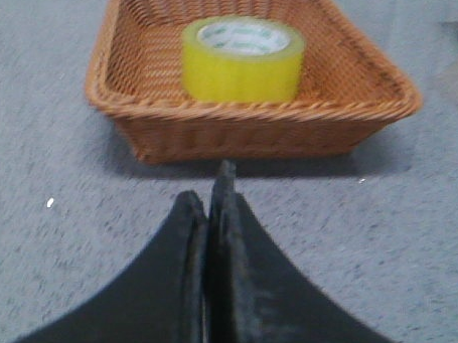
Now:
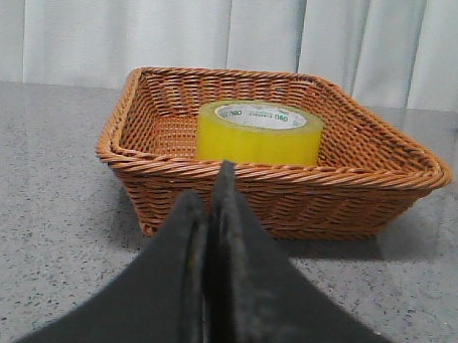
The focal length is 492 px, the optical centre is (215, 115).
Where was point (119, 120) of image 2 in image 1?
[103, 53]
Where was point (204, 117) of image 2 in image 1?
[188, 42]
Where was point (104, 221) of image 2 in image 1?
[99, 147]
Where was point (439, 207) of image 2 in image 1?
[413, 116]
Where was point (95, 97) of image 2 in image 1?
out of view
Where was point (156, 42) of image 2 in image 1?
out of view
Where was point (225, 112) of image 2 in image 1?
[209, 32]
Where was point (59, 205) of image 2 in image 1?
[56, 133]
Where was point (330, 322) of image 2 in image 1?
on the gripper
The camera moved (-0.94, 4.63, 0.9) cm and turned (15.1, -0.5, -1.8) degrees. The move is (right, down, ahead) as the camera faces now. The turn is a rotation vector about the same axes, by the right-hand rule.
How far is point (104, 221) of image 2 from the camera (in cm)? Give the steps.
Same point in image 1: (99, 147)
Lens distortion: small
Without the rotation = (99, 147) rotated by (-15.1, 0.5, 1.8) degrees = (94, 279)
Disparity in y = 279 - 221 = 58 px
Pixels from centre = 279 - 115 = 164 px
Depth = (focal length * move down - pixels from centre * move ahead) / disparity = (492 * 4.63 - 164 * 0.9) / 58 = (2277.96 - 147.6) / 58 = 2130.36 / 58 = 36.7 cm
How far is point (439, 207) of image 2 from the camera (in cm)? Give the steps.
Same point in image 1: (413, 116)
Lens distortion: small
Without the rotation = (413, 116) rotated by (-15.1, 0.5, 1.8) degrees = (423, 256)
Disparity in y = 256 - 207 = 49 px
Pixels from centre = 256 - 115 = 141 px
Depth = (focal length * move down - pixels from centre * move ahead) / disparity = (492 * 4.63 - 141 * 0.9) / 49 = (2277.96 - 126.9) / 49 = 2151.06 / 49 = 43.9 cm
